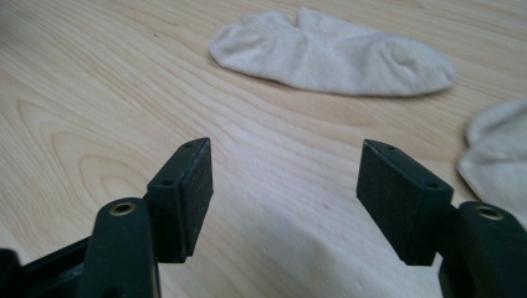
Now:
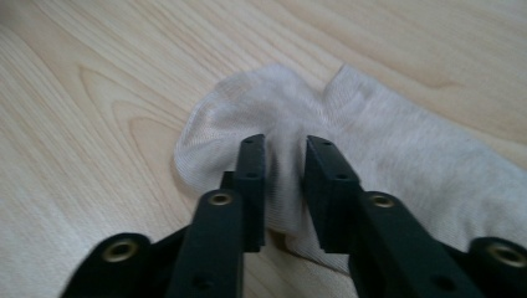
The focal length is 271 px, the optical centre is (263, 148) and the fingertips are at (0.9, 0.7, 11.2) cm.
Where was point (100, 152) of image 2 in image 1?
[25, 158]
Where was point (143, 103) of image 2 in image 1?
[65, 122]
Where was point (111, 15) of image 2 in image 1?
[49, 62]
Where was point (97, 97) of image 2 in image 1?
[29, 120]
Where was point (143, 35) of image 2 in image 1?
[72, 74]
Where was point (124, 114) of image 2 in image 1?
[49, 131]
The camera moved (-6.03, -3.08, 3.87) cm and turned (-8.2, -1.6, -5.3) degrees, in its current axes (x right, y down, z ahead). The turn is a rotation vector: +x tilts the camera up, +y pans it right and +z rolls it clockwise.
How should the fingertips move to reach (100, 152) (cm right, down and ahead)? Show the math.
Match in image 1: (25, 158)
Lens distortion: small
Without the rotation = (25, 158) rotated by (8.2, 1.6, 5.3) degrees = (38, 98)
Disparity in x = 38 - 100 = -62 px
Pixels from centre = 38 - 263 = -225 px
Depth = (focal length * move right - pixels from centre * move ahead) / disparity = (271 * (-6.03) - (-225) * 3.87) / (-62) = (-1634.13 - (-870.75)) / (-62) = -763.38 / (-62) = 12.3 cm
Right of the camera = (x - centre x) * depth / focal length = (100 - 263) * 12.3 / 271 = -7.4 cm
Down from the camera = (y - centre y) * depth / focal length = (152 - 148) * 12.3 / 271 = 0.2 cm
From the fingertips = (right, down, depth) - fingertips = (-7.4, 0.2, 12.3) - (0.9, 0.7, 11.2) = (-8.3, -0.5, 1.1) cm
Is that point where the fingertips would close? no
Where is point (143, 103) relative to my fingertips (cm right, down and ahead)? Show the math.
Match in image 1: (65, 122)
Lens distortion: small
Without the rotation = (65, 122) rotated by (8.2, 1.6, 5.3) degrees = (76, 65)
Disparity in x = 76 - 143 = -67 px
Pixels from centre = 76 - 263 = -187 px
Depth = (focal length * move right - pixels from centre * move ahead) / disparity = (271 * (-6.03) - (-187) * 3.87) / (-67) = (-1634.13 - (-723.69)) / (-67) = -910.44 / (-67) = 13.6 cm
Right of the camera = (x - centre x) * depth / focal length = (143 - 263) * 13.6 / 271 = -6.0 cm
Down from the camera = (y - centre y) * depth / focal length = (103 - 148) * 13.6 / 271 = -2.3 cm
From the fingertips = (right, down, depth) - fingertips = (-6.0, -2.3, 13.6) - (0.9, 0.7, 11.2) = (-6.9, -3.0, 2.4) cm
Is that point where the fingertips would close? no
